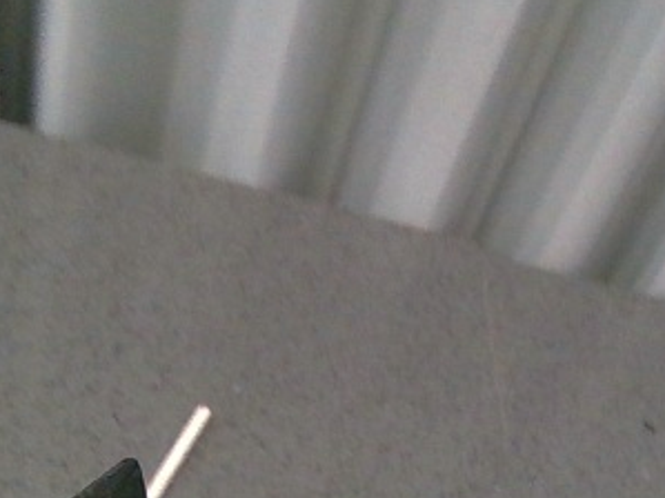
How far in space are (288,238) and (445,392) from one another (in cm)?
14.7

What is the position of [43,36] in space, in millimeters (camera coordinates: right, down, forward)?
(-187, -138, 603)

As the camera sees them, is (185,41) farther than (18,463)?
Yes

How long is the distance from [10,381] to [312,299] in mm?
177

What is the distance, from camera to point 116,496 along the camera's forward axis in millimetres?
90

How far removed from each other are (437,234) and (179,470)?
11.05 inches

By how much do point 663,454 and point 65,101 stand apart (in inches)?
17.90

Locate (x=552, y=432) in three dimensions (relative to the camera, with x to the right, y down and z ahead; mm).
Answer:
(128, 106, 500)

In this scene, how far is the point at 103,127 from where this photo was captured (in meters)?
0.656

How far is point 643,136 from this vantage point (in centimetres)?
61.1

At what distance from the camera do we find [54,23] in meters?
0.587

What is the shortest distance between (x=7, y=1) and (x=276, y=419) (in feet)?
1.129

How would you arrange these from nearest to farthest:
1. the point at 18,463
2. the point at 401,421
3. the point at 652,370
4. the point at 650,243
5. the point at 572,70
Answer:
the point at 18,463
the point at 401,421
the point at 652,370
the point at 572,70
the point at 650,243

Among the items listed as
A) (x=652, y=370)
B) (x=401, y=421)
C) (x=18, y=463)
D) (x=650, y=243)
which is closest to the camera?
(x=18, y=463)

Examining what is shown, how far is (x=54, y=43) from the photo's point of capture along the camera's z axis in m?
0.596

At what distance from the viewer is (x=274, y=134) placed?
2.084 feet

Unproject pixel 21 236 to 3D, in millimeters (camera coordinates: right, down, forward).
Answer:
(-172, -6, 513)

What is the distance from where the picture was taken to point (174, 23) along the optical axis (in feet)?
2.049

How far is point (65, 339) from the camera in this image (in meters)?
0.463

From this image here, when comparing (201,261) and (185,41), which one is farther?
(185,41)

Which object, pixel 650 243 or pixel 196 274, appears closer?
pixel 196 274

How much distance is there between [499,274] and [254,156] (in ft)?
0.629

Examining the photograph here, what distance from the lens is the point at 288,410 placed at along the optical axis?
0.463 m
